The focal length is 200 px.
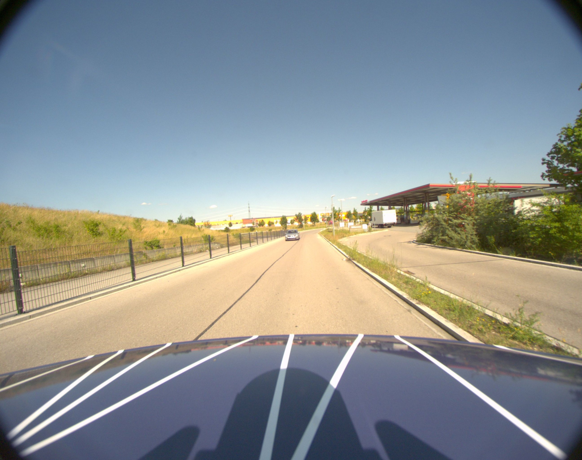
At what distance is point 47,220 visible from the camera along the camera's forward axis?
15093 millimetres

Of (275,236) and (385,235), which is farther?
(275,236)

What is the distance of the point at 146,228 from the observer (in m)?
22.3

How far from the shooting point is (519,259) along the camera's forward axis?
7267 millimetres

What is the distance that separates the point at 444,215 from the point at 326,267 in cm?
725

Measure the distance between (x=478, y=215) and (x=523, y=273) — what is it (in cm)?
604

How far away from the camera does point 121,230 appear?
1774cm

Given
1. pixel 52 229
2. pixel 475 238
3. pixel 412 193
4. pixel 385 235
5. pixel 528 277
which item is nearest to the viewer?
pixel 528 277

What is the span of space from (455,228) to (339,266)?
23.4 ft

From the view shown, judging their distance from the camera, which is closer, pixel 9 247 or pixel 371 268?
pixel 371 268

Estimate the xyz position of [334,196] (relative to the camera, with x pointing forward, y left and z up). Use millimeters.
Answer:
(24021, -4948, 4241)

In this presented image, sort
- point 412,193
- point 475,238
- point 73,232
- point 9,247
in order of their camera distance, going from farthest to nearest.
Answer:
point 412,193, point 73,232, point 9,247, point 475,238

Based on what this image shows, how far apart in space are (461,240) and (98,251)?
70.0 feet

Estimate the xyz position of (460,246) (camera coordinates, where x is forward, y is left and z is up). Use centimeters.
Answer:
(987, -812, -71)

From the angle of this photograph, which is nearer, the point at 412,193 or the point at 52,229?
the point at 52,229

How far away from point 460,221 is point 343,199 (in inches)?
843

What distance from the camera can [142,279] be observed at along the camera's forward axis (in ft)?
26.2

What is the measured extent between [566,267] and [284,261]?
9.52 m

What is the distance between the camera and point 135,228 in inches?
829

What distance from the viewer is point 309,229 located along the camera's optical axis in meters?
63.8

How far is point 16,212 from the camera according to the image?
1588 centimetres

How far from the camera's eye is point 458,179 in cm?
1091

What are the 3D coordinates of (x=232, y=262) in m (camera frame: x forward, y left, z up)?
(10.86, 3.19, -1.62)
